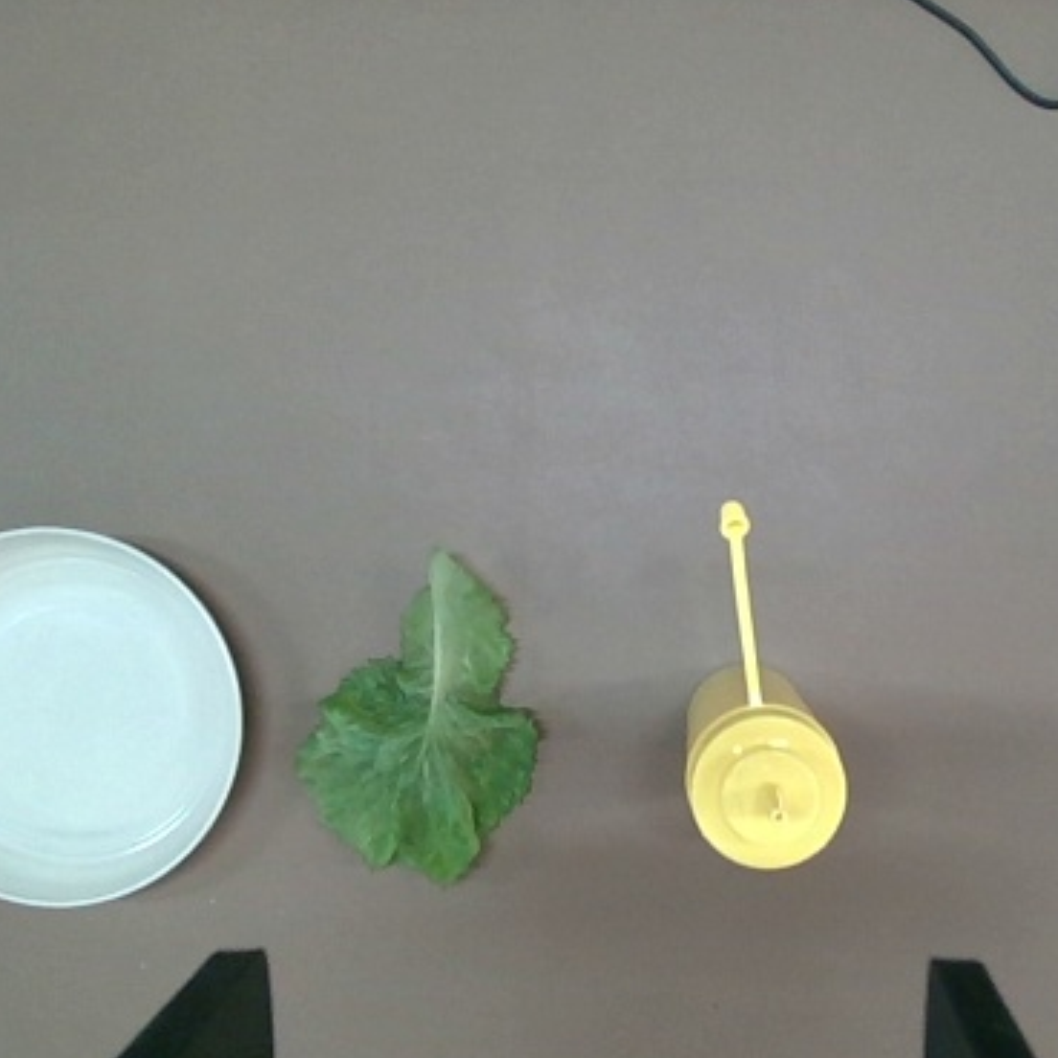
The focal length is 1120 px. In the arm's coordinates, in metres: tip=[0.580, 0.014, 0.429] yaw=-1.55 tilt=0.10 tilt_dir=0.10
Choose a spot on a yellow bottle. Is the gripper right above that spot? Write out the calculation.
Yellow bottle: at (769, 786)
Going straight down, the gripper lands at: (662, 681)
Gap right in the picture ≈ 0.044 m
Gap up in the picture ≈ -0.023 m
Picture right, in the arm's axes = (cos(yaw), sin(yaw)) = (cos(-1.55), sin(-1.55)) = (0.021, -1.000)
Picture up, in the arm's axes = (-sin(yaw), cos(yaw)) = (1.000, 0.021)
Move = gap right · picture right + gap up · picture up = 0.044 · (0.021, -1.000) + (-0.023) · (1.000, 0.021) = (-0.022, -0.044) m
Goal = tip + move = (0.580, 0.014) + (-0.022, -0.044) = (0.558, -0.030) m
Length of the move = √((-0.022)² + (-0.044)²) = 0.049 m
Lined up (within 0.02 m)? 0.049 ≥ 0.02, so no
